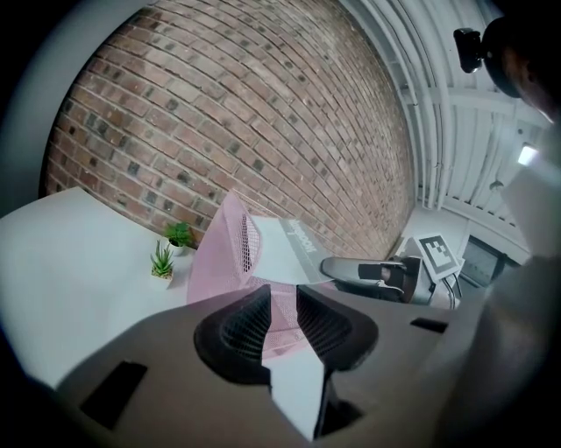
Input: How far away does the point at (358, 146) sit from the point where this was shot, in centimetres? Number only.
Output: 63.5
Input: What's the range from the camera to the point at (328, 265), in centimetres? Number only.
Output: 17.5
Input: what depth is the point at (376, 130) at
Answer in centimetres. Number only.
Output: 65.9
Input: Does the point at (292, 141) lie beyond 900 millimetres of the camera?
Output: Nope
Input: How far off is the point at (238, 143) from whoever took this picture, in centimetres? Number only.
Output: 39.7
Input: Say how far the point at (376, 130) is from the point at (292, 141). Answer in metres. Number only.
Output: 0.681
